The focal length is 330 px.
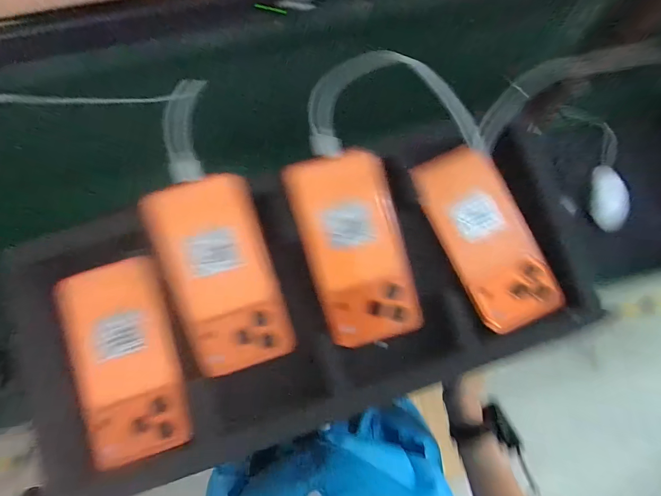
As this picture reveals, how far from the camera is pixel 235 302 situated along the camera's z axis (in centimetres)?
27.9

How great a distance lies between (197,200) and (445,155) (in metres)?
0.225

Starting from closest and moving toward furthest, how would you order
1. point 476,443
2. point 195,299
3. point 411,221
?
1. point 195,299
2. point 411,221
3. point 476,443

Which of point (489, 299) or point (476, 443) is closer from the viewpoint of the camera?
point (489, 299)

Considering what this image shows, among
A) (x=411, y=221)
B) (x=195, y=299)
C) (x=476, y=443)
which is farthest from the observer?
(x=476, y=443)

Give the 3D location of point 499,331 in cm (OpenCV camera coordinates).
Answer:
(15.0, 7.4, 29.0)

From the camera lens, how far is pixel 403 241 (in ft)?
0.964

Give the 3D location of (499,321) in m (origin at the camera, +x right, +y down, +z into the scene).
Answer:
(0.149, 0.064, 0.289)

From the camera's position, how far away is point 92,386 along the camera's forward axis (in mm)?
272

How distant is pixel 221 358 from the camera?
0.278 metres

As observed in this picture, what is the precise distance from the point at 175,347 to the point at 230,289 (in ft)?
0.222

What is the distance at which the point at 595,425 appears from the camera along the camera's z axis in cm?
37.2

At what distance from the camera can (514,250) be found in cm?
30.1

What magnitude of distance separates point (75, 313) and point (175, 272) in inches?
3.65

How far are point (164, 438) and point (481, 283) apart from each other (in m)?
0.302

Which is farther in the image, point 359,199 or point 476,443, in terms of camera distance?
point 476,443

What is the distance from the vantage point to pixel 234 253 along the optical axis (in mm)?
282

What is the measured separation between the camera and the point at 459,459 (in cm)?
44.7

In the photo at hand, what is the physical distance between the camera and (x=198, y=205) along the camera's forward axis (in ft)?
0.903

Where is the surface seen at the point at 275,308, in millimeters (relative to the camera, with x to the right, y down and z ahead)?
(-47, 52, 283)

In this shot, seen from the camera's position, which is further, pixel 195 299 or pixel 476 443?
pixel 476 443

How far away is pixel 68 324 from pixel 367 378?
25.9 cm

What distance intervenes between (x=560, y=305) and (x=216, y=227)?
12.08 inches
